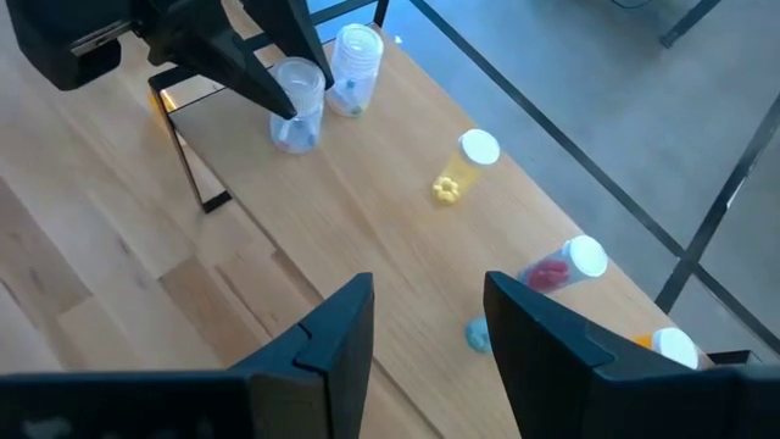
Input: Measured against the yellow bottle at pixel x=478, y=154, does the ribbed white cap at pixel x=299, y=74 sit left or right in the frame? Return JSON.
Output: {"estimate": "left"}
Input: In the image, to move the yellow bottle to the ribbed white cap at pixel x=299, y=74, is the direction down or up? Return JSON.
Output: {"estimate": "up"}
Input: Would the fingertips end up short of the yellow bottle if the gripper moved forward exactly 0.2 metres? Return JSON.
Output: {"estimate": false}
